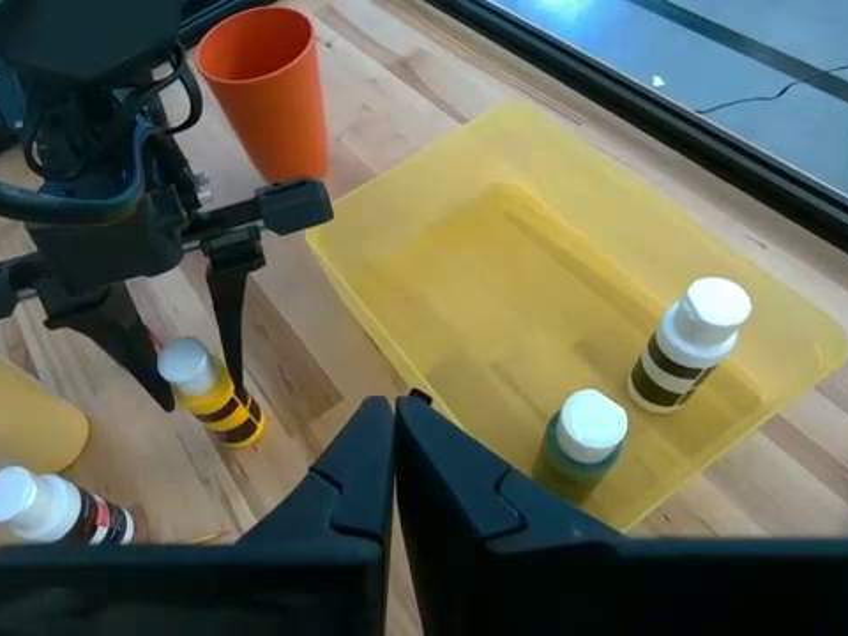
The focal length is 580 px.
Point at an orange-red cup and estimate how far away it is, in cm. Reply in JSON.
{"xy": [257, 53], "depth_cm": 43.6}
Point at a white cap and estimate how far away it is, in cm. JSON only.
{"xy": [590, 431], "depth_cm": 24.1}
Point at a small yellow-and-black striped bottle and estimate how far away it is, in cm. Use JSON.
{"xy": [218, 400], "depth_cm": 31.8}
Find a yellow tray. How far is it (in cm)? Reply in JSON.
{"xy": [513, 258], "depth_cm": 41.3}
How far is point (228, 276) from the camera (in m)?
0.28
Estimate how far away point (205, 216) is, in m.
0.28
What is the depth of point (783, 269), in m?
0.37
